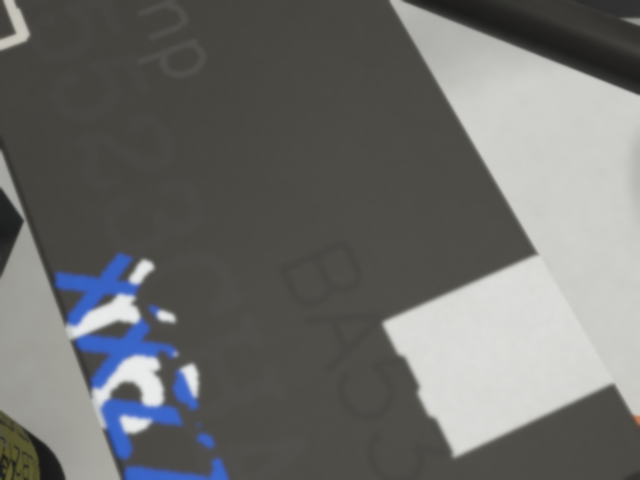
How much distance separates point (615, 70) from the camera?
325 millimetres

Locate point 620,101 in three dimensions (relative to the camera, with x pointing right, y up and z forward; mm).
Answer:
(139, 64, 447)

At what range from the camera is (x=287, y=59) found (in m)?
0.13

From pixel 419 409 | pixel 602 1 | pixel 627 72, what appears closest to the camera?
pixel 419 409

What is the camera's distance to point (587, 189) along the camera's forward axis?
1.408ft

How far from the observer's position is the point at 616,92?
449 millimetres

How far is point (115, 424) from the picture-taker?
0.11m

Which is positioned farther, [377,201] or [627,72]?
[627,72]

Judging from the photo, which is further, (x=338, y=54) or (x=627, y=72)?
(x=627, y=72)

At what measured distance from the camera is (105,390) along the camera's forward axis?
0.362ft

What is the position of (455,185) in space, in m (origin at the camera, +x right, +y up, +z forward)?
(0.017, 0.007, 0.120)

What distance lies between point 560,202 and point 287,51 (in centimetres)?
31.9

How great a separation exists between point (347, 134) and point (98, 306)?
1.49 inches

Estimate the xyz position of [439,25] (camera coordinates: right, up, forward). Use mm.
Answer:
(58, 103, 465)

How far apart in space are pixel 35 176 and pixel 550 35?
24.9cm

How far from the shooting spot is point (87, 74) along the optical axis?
0.417 ft

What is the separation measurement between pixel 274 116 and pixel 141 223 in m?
0.02

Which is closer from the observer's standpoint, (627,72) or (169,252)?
(169,252)

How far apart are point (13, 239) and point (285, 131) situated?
1.054 feet

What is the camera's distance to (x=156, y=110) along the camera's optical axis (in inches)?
4.92

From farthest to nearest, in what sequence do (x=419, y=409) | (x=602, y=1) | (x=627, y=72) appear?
(x=602, y=1), (x=627, y=72), (x=419, y=409)

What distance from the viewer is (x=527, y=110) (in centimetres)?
44.5

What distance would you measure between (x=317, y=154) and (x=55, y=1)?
43 mm
